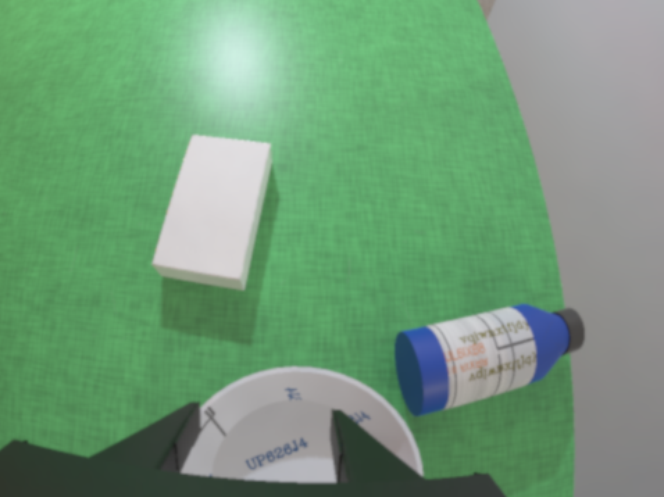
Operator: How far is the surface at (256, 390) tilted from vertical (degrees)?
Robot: 27°
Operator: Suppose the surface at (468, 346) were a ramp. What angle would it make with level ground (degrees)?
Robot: 15°
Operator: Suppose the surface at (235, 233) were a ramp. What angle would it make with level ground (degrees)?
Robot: 0°
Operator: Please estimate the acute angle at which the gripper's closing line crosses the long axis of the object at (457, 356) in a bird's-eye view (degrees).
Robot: 11°
